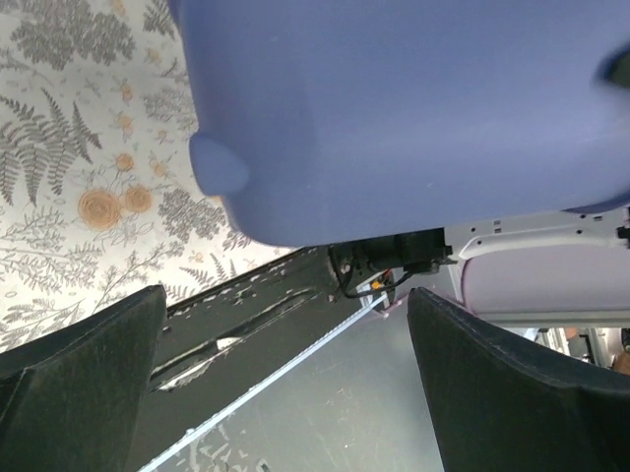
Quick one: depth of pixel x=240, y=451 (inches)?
18.2 inches

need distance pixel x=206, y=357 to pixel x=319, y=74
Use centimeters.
34.4 centimeters

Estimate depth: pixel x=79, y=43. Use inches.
15.9 inches

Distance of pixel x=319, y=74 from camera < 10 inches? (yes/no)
yes

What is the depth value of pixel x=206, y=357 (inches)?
17.8 inches

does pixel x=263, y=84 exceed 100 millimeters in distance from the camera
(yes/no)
yes

